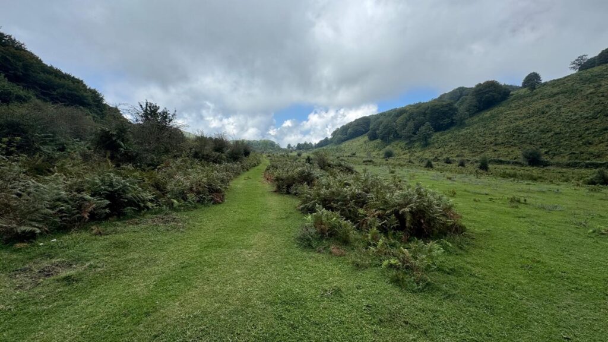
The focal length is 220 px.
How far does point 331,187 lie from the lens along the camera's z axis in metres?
10.2

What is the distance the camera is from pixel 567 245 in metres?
6.64

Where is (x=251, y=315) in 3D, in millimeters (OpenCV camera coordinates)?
(-820, 2255, 3488)

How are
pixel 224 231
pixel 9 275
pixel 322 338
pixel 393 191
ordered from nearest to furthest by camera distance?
pixel 322 338 < pixel 9 275 < pixel 224 231 < pixel 393 191

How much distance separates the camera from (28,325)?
306cm

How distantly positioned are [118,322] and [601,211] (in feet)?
59.7

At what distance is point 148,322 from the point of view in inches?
128

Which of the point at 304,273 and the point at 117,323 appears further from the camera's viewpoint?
the point at 304,273

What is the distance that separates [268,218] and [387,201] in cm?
452

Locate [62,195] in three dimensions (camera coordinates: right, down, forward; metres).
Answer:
(-6.57, 0.65, 6.07)

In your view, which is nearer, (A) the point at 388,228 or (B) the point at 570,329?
(B) the point at 570,329

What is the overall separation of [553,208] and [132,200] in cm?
1843

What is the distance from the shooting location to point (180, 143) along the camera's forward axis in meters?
20.2

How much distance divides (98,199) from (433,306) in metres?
9.08

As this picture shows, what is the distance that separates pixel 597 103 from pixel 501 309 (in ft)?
232

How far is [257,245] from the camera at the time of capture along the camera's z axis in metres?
6.17

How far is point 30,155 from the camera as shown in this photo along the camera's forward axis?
11883 millimetres

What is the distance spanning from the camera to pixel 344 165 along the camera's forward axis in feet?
72.1

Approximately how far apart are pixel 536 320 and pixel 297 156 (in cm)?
4566

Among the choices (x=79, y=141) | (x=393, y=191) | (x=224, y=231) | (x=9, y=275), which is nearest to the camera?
(x=9, y=275)

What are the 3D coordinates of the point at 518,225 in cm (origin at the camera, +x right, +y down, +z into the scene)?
(791, 203, 827)

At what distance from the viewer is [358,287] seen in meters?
4.37

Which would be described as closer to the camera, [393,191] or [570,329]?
[570,329]
